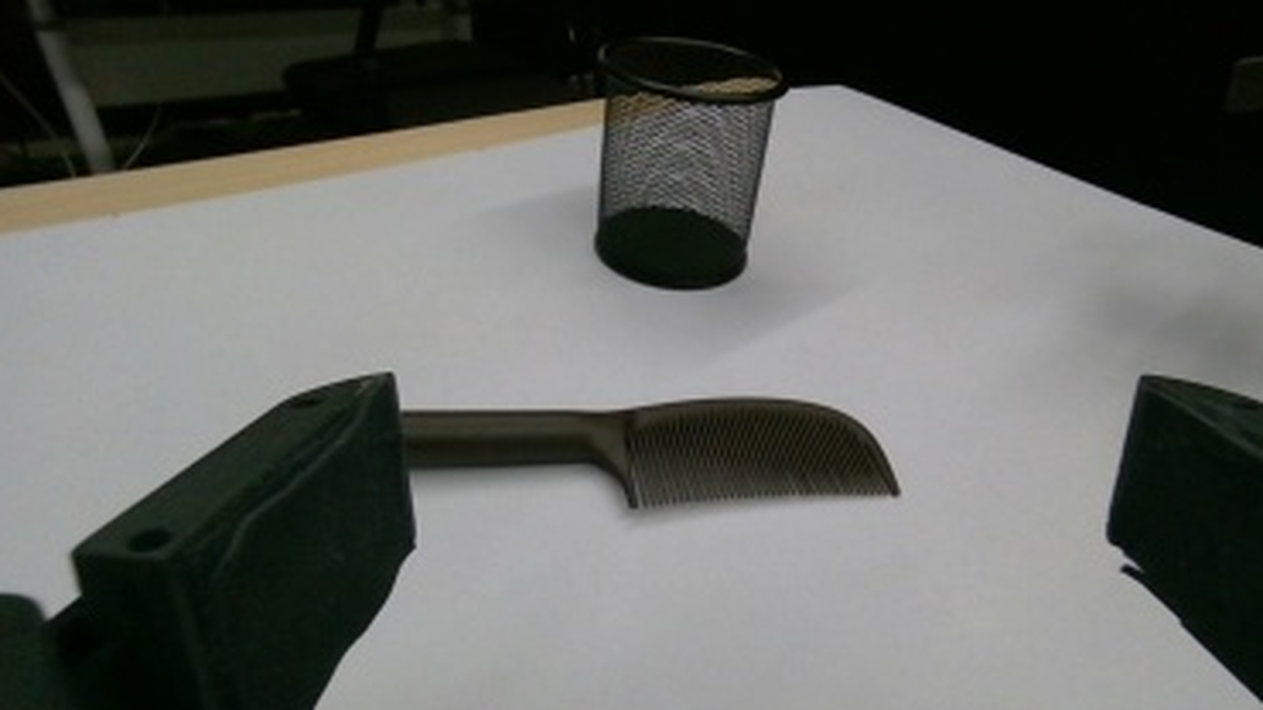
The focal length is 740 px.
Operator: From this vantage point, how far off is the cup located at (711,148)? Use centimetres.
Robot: 33.3 centimetres
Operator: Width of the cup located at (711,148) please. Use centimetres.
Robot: 7.7 centimetres
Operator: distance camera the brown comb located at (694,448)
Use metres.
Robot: 0.278 metres
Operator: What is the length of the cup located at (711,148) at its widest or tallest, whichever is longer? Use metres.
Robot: 0.127 metres
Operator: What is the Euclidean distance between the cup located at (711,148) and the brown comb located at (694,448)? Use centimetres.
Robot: 14.3 centimetres
